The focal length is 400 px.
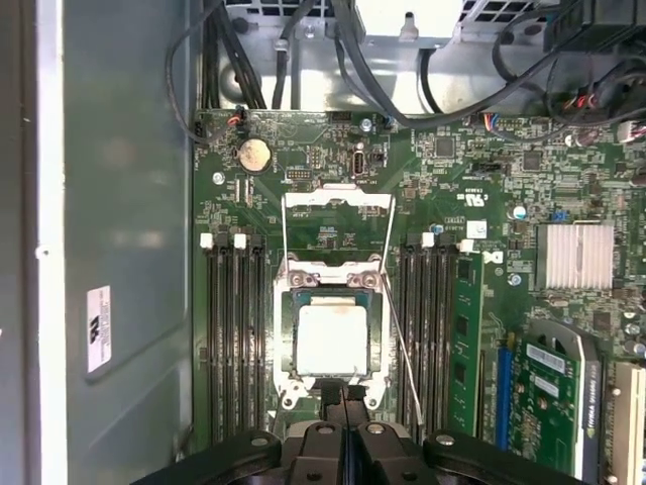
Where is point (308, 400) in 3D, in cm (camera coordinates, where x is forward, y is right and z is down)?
(26.4, -0.8, 10.1)

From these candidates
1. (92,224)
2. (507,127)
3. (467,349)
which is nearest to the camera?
(92,224)

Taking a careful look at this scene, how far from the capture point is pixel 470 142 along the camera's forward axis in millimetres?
261

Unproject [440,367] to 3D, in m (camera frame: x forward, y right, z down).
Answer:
(0.263, 0.079, 0.079)

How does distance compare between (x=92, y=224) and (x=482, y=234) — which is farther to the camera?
(x=482, y=234)

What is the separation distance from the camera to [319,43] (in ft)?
0.884

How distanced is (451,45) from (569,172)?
0.381 ft

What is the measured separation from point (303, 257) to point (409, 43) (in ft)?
0.450

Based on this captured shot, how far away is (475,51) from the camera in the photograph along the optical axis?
0.894ft

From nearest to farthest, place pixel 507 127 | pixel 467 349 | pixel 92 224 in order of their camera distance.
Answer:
pixel 92 224 → pixel 467 349 → pixel 507 127

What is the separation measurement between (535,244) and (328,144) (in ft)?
0.497

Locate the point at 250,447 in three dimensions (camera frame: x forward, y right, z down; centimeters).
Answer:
(10.3, -1.8, 5.2)

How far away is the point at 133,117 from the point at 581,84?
27.8cm

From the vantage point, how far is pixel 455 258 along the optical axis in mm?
253

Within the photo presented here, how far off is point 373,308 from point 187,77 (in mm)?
187

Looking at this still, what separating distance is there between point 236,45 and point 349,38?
0.103m

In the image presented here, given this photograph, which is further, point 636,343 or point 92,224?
point 636,343

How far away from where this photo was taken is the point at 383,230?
0.858 ft

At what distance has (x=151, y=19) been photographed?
0.192 m

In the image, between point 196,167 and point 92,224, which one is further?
point 196,167

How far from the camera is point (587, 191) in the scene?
0.264 meters

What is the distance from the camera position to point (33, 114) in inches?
4.26

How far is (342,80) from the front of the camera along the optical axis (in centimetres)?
27.1
